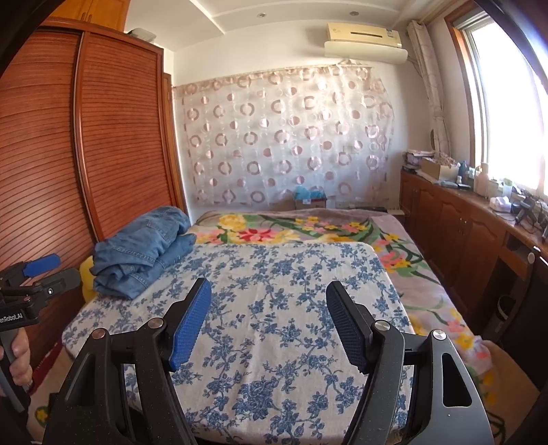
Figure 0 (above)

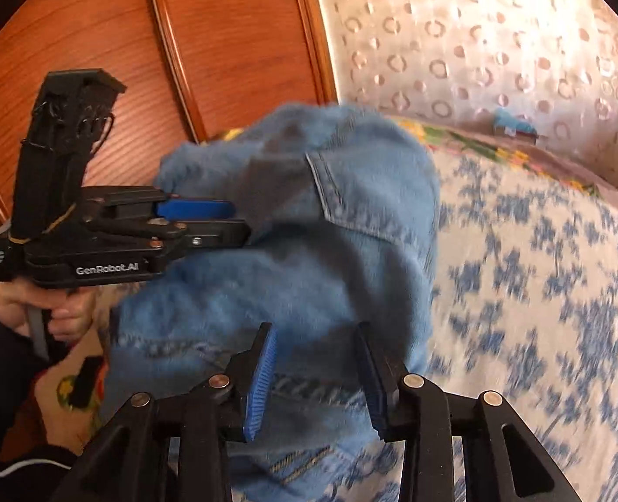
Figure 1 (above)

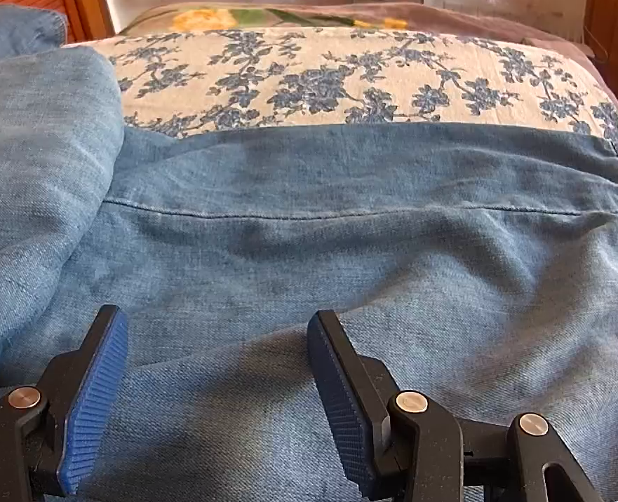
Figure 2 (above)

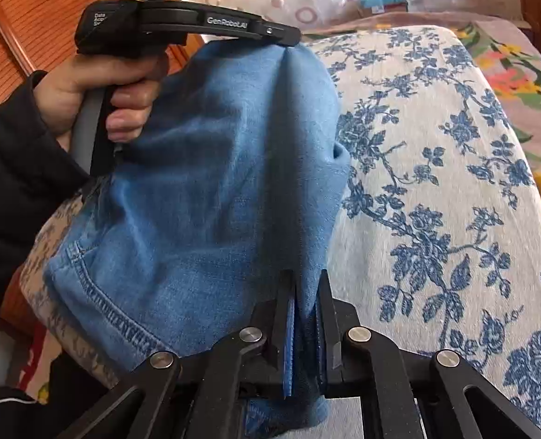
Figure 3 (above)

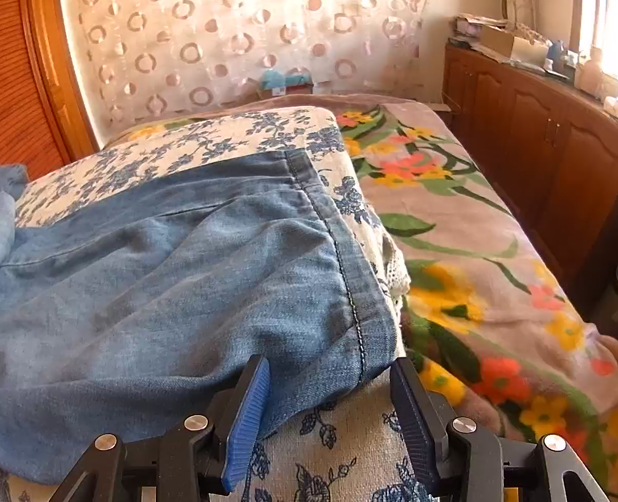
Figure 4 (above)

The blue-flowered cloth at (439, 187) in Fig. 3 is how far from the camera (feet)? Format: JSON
{"answer_ft": 0.5}

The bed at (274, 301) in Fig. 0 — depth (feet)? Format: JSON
{"answer_ft": 1.2}

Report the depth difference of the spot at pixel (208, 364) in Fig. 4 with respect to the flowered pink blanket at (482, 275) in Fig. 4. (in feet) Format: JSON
{"answer_ft": -1.2}

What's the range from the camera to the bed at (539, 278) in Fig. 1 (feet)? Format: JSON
{"answer_ft": 0.5}

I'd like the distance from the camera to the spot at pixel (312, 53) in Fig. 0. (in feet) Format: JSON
{"answer_ft": 5.3}

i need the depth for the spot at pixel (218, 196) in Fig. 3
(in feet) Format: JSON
{"answer_ft": 0.5}

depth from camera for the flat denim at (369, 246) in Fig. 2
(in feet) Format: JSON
{"answer_ft": 0.5}

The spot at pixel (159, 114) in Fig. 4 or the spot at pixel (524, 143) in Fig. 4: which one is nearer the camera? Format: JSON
{"answer": "spot at pixel (524, 143) in Fig. 4"}

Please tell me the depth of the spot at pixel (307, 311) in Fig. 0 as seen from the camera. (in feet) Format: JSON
{"answer_ft": 1.1}

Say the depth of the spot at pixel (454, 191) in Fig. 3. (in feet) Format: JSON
{"answer_ft": 0.5}

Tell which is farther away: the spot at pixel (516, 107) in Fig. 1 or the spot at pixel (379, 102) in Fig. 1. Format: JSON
{"answer": "spot at pixel (379, 102) in Fig. 1"}

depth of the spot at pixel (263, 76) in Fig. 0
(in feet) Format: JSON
{"answer_ft": 5.8}

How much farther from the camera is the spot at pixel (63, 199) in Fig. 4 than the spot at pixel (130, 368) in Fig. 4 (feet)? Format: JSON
{"answer_ft": 0.6}

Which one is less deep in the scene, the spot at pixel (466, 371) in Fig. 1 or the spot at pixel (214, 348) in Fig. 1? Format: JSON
{"answer": "spot at pixel (214, 348) in Fig. 1"}

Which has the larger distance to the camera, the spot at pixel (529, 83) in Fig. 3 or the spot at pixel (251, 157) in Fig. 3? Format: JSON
{"answer": "spot at pixel (529, 83) in Fig. 3"}

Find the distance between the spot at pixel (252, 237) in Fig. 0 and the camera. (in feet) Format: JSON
{"answer_ft": 4.1}

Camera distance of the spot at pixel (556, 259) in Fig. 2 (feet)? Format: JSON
{"answer_ft": 0.5}

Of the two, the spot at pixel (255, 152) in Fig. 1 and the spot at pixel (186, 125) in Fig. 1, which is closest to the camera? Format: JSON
{"answer": "spot at pixel (255, 152) in Fig. 1"}

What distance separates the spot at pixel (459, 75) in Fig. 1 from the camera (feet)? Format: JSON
{"answer_ft": 4.4}

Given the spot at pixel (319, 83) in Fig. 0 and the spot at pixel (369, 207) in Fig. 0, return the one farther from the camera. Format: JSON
{"answer": "spot at pixel (369, 207) in Fig. 0"}

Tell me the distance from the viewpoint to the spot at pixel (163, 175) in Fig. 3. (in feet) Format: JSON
{"answer_ft": 0.6}

